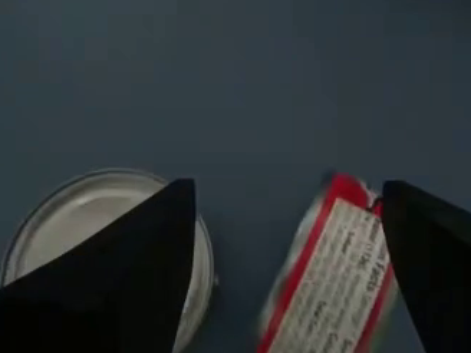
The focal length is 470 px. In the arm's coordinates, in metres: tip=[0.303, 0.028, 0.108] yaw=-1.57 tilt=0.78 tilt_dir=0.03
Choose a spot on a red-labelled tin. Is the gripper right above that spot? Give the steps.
Red-labelled tin: at (329, 274)
Going straight down, the gripper lands at: (277, 260)
Offset right in the image ≈ 0.012 m
Offset up in the image ≈ -0.015 m
Image right, in the arm's axes = (cos(yaw), sin(yaw)) = (cos(-1.57), sin(-1.57)) = (0.001, -1.000)
Image up, in the arm's axes = (-sin(yaw), cos(yaw)) = (1.000, 0.001)
Move = offset right · image right + offset up · image up = 0.012 · (0.001, -1.000) + (-0.015) · (1.000, 0.001) = (-0.015, -0.012) m
Target = tip + move = (0.303, 0.028) + (-0.015, -0.012) = (0.288, 0.016) m
Distance to move = √((-0.015)² + (-0.012)²) = 0.019 m
Lined up (within 0.02 m)? 0.019 < 0.02, so yes
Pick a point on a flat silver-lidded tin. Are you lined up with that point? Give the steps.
Flat silver-lidded tin: at (84, 217)
Going straight down, the gripper lands at: (277, 260)
Offset right in the image ≈ -0.083 m
Offset up in the image ≈ 0.013 m
Image right, in the arm's axes = (cos(yaw), sin(yaw)) = (cos(-1.57), sin(-1.57)) = (0.001, -1.000)
Image up, in the arm's axes = (-sin(yaw), cos(yaw)) = (1.000, 0.001)
Move = offset right · image right + offset up · image up = -0.083 · (0.001, -1.000) + 0.013 · (1.000, 0.001) = (0.013, 0.083) m
Target = tip + move = (0.303, 0.028) + (0.013, 0.083) = (0.316, 0.111) m
Distance to move = √(0.013² + 0.083²) = 0.084 m
Lined up (within 0.02 m)? 0.084 ≥ 0.02, so no
